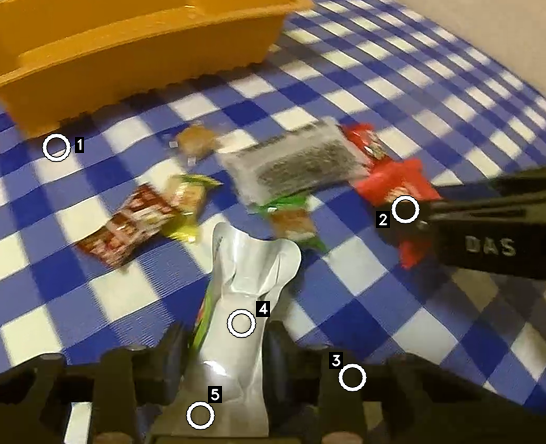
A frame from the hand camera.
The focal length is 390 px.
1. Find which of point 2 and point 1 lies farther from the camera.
Point 1.
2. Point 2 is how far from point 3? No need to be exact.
12 cm.
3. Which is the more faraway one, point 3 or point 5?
Point 5.
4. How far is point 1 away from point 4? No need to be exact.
20 cm.
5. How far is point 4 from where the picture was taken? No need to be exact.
15 cm.
